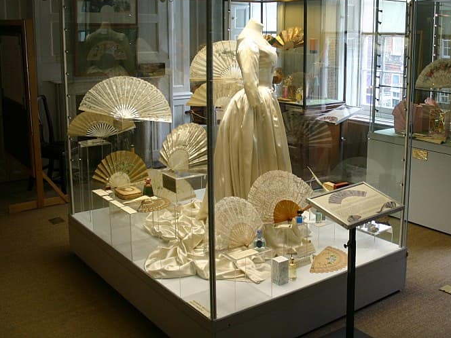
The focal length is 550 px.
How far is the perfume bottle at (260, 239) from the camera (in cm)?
328.5
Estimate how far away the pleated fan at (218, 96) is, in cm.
314.1
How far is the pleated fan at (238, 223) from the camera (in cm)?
318.2
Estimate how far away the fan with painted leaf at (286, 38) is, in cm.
392.3
